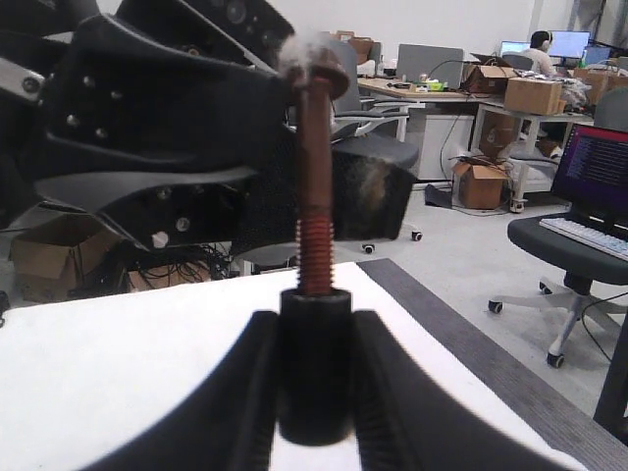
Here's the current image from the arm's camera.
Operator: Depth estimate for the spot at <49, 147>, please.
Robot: Close to 0.129 metres.
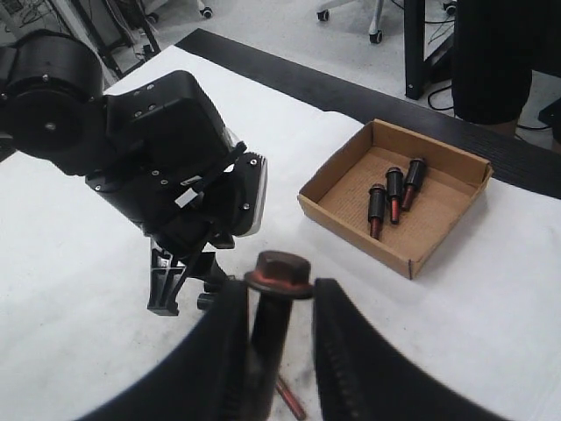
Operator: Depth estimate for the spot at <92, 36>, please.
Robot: Close to 1.909 metres.
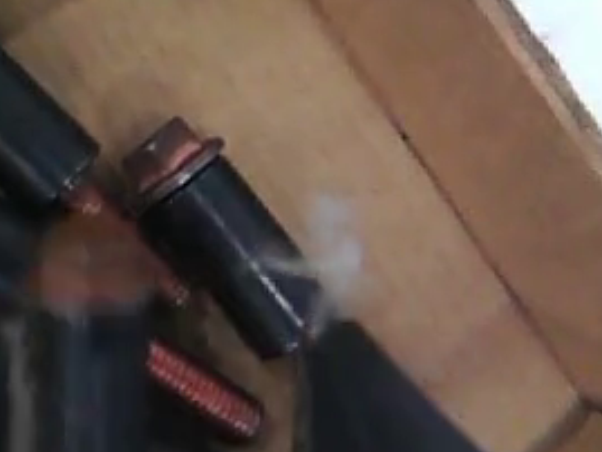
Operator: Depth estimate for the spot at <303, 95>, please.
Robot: Close to 0.217 metres.
